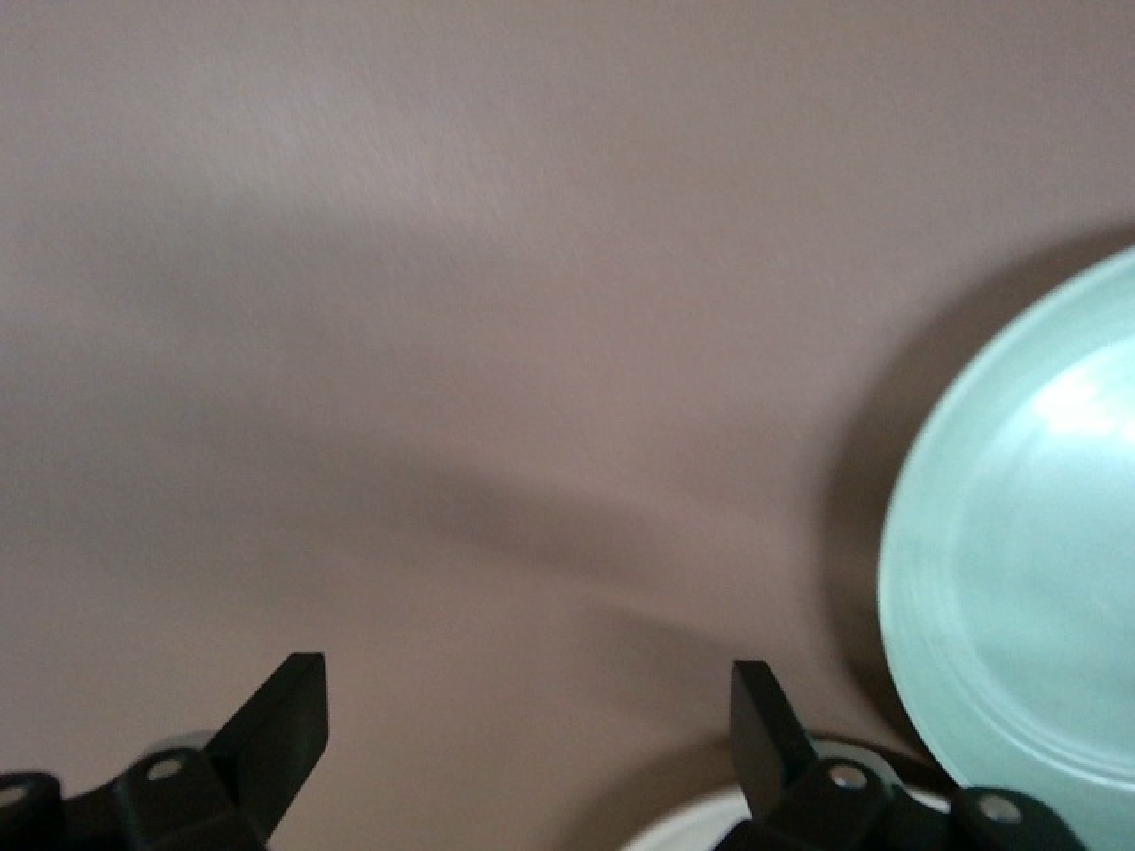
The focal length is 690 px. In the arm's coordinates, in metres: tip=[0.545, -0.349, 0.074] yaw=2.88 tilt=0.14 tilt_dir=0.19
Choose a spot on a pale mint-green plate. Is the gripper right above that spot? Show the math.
Pale mint-green plate: at (1006, 562)
Going straight down, the gripper lands at: (571, 577)
Gap right in the image ≈ 0.138 m
Gap up in the image ≈ 0.011 m
Image right, in the arm's axes = (cos(yaw), sin(yaw)) = (cos(2.88), sin(2.88)) = (-0.966, 0.259)
Image up, in the arm's axes = (-sin(yaw), cos(yaw)) = (-0.259, -0.966)
Move = gap right * image right + gap up * image up = 0.138 * (-0.966, 0.259) + 0.011 * (-0.259, -0.966) = (-0.136, 0.025) m
New position = tip + move = (0.545, -0.349) + (-0.136, 0.025) = (0.409, -0.324) m
Distance to move = sqrt((-0.136)^2 + 0.025^2) = 0.138 m
Lined up (within 0.02 m)? 0.138 >= 0.02, so no
